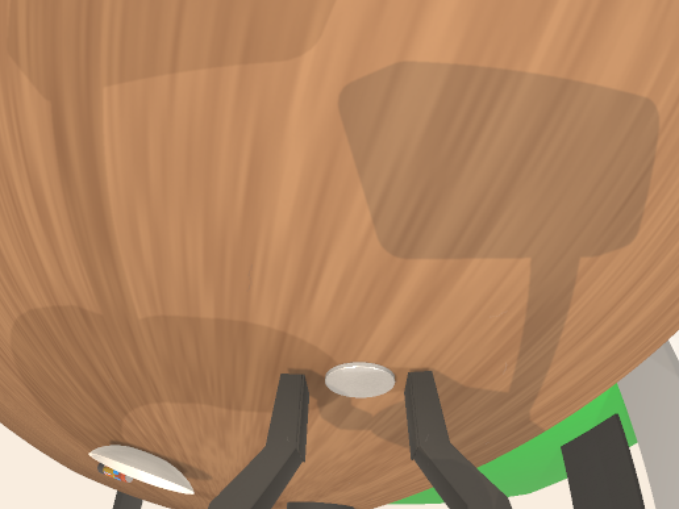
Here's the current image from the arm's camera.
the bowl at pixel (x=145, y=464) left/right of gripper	left
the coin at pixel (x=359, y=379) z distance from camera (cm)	12.0
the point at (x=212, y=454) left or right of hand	left
